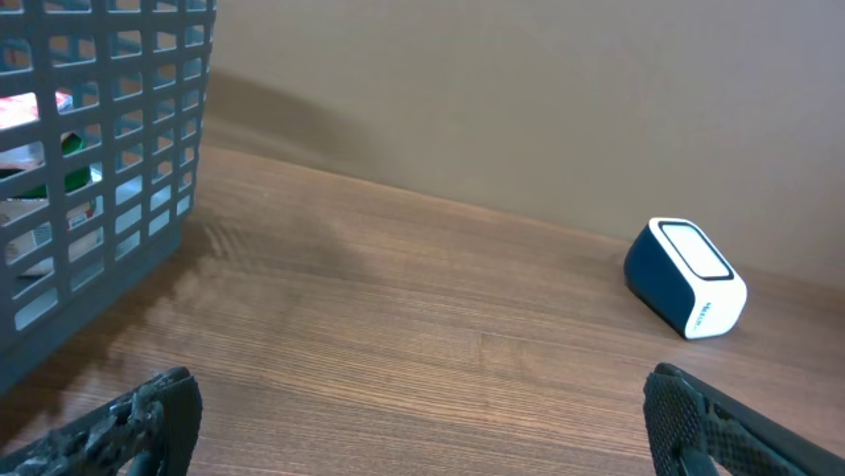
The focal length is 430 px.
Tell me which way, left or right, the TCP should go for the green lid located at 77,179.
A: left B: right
A

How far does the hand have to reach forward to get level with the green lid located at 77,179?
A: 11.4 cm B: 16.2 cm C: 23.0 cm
B

